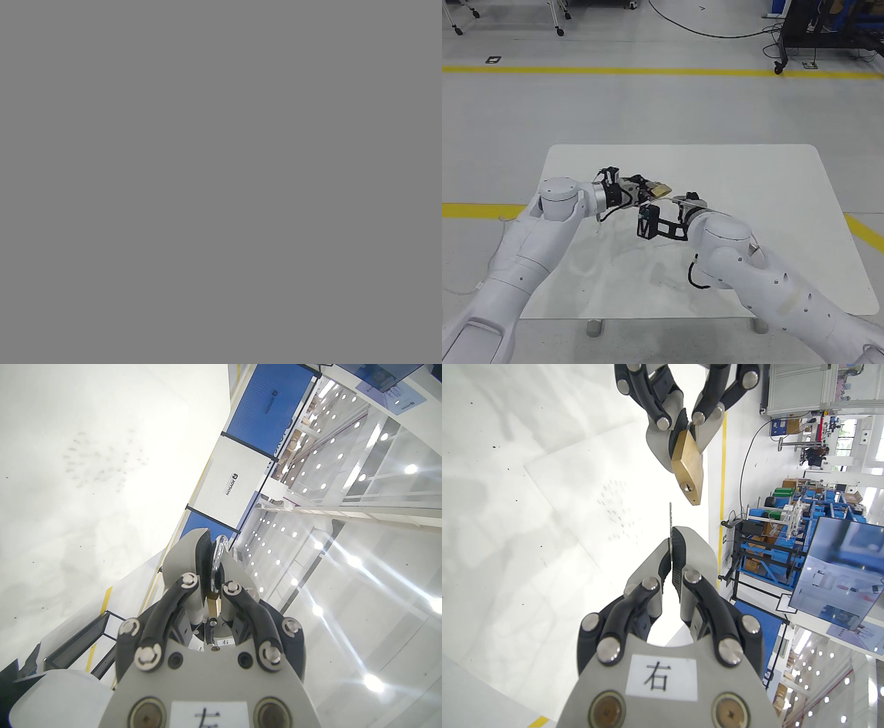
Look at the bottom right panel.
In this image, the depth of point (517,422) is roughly 16.6 cm.
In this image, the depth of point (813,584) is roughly 191.8 cm.
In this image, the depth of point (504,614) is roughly 20.8 cm.
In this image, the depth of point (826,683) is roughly 463.0 cm.
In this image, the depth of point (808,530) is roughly 348.4 cm.
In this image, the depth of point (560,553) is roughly 24.1 cm.
